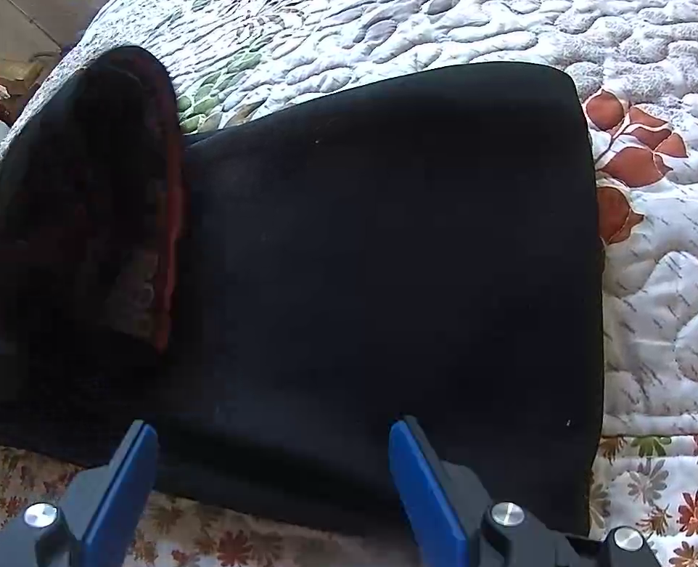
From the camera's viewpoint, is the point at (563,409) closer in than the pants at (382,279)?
Yes.
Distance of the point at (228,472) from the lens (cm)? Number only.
13.6
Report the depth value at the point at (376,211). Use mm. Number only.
147
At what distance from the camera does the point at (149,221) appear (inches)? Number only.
6.9
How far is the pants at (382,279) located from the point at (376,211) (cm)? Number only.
2.3
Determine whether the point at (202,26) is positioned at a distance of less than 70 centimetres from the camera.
Yes.
